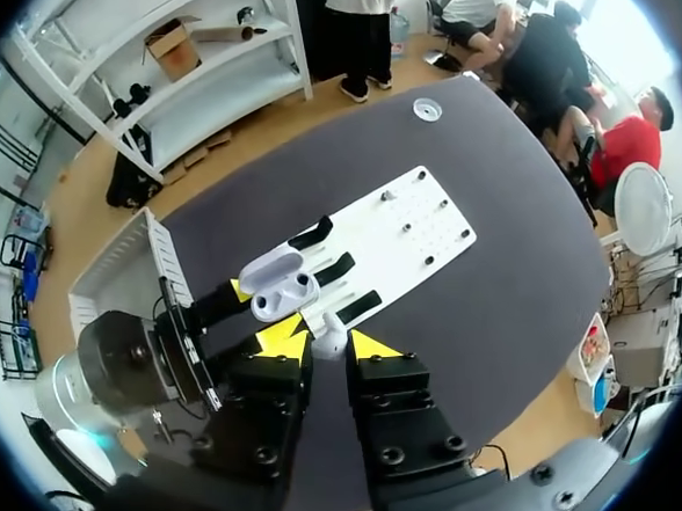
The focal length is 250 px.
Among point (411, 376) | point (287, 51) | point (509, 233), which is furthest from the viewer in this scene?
point (287, 51)

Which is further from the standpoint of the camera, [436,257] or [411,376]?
[436,257]

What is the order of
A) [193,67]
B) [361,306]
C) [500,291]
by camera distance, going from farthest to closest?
[193,67] > [500,291] > [361,306]

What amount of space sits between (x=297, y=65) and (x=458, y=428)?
171.2cm

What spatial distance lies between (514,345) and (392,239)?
28.5cm

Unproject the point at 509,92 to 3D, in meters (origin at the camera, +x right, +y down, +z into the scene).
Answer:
(1.131, -1.069, 1.059)

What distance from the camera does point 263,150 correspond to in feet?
4.178

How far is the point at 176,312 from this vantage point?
0.516 ft

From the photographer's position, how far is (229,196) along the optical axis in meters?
0.397

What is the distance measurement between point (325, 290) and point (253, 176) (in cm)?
24.0

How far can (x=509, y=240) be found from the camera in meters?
0.361

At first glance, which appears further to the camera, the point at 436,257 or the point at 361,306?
the point at 436,257

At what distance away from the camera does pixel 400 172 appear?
39.6cm

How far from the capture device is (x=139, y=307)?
35.1 centimetres

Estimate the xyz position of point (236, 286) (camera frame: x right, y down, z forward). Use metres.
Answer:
(-0.078, 0.024, 0.172)

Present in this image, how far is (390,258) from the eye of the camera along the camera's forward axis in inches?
14.00

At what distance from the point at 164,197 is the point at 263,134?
76.0cm

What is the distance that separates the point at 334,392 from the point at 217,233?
31.6 centimetres

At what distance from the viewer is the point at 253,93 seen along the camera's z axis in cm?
121.9

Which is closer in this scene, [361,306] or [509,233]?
[361,306]

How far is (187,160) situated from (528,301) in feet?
5.717

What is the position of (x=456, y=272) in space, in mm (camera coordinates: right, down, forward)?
(179, 28, 352)

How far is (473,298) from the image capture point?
1.121 ft
